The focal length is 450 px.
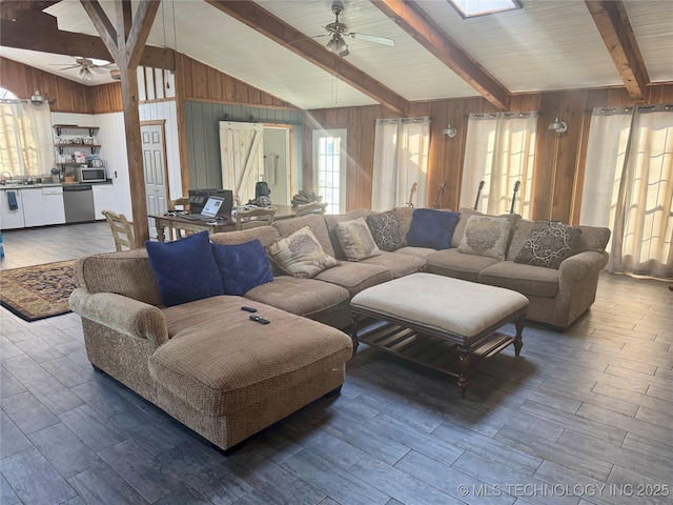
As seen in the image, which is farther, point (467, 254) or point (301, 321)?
point (467, 254)

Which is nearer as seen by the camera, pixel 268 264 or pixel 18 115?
pixel 268 264

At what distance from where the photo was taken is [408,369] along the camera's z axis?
10.2ft

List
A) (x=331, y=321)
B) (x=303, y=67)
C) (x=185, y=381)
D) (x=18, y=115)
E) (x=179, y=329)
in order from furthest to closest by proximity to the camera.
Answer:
(x=18, y=115), (x=303, y=67), (x=331, y=321), (x=179, y=329), (x=185, y=381)

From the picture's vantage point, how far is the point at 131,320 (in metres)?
2.34

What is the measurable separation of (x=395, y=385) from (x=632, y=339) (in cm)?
216

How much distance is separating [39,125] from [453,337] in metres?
9.44

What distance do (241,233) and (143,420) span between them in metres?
1.60

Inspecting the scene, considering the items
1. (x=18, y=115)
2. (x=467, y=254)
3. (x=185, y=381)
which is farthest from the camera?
(x=18, y=115)

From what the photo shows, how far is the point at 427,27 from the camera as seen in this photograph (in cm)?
466

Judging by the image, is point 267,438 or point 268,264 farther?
point 268,264

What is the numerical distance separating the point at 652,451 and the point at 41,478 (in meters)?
2.91

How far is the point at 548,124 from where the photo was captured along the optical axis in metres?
6.05

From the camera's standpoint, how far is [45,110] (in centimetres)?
890

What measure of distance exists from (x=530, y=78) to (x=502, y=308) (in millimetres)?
4003

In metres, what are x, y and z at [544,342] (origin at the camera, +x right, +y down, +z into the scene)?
(1.67, 0.72, 3.63)

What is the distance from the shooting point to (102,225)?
9086mm

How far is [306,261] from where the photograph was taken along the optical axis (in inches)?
149

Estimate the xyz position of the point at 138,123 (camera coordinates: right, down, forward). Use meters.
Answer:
(-2.10, -1.37, 4.79)

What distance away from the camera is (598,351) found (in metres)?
3.42

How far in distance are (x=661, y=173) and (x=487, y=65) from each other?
2415 mm

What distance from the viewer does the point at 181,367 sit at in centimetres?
213

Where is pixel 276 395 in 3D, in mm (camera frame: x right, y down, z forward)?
(-306, 722, 2287)
